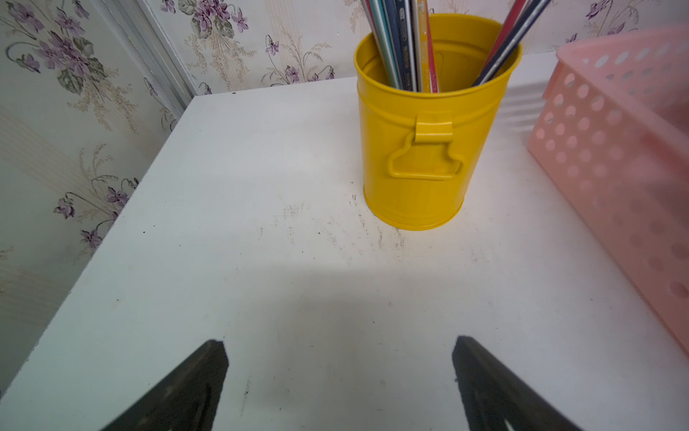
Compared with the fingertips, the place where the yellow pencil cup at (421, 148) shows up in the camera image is higher.
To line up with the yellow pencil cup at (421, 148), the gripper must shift right.
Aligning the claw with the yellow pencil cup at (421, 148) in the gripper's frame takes 4.4 cm to the right and 5.7 cm up.
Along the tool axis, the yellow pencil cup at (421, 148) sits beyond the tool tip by 7.1 cm.
